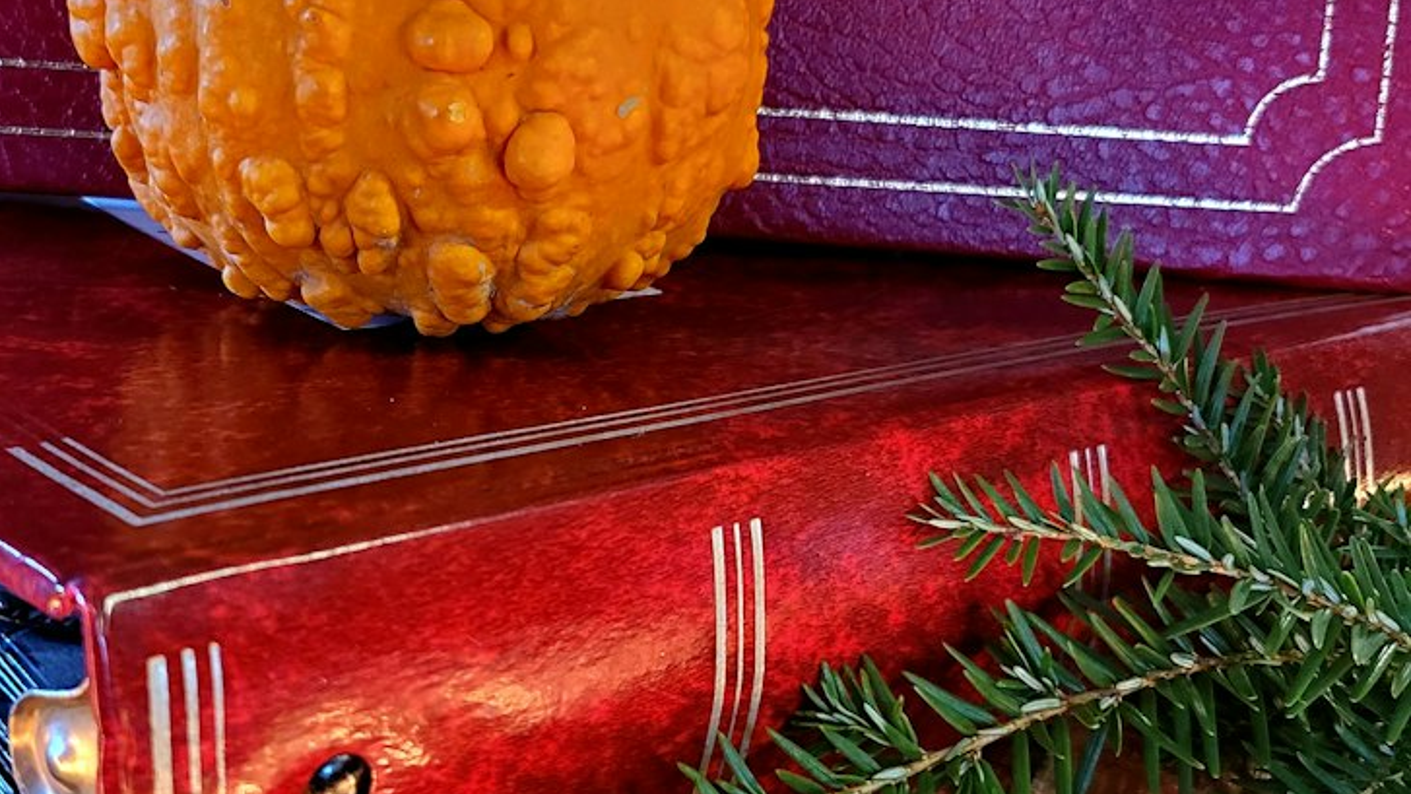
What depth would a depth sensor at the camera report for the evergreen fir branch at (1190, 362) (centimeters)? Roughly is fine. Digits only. 41
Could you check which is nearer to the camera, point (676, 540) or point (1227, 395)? point (676, 540)
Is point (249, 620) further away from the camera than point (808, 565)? no
